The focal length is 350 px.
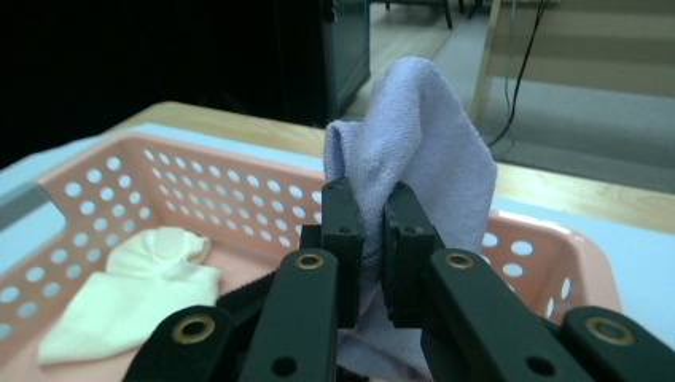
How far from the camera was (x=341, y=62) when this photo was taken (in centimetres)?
155.4

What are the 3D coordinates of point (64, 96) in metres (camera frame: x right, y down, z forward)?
(-0.798, -0.277, 1.006)

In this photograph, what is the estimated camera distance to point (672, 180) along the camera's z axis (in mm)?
1259

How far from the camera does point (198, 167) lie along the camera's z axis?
0.229 metres

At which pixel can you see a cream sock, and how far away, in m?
(126,300), 0.207 m

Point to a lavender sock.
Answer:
(422,150)

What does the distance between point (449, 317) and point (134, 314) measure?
20.7cm

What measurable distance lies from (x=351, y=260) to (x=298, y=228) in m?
0.144

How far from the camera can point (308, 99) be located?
143.7 cm

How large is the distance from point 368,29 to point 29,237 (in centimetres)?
183.9

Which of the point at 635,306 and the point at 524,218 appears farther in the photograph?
the point at 635,306

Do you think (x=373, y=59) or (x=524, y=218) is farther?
(x=373, y=59)

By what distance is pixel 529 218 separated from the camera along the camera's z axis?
154 mm

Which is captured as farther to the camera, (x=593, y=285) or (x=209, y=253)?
(x=209, y=253)

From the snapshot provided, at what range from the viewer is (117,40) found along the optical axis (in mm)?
1107

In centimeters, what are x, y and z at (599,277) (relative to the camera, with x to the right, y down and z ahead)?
(9.9, 3.3, 12.9)

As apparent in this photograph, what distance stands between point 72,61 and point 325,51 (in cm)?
82.7

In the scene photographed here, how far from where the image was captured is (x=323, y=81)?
1.428m

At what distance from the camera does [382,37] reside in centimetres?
271.3
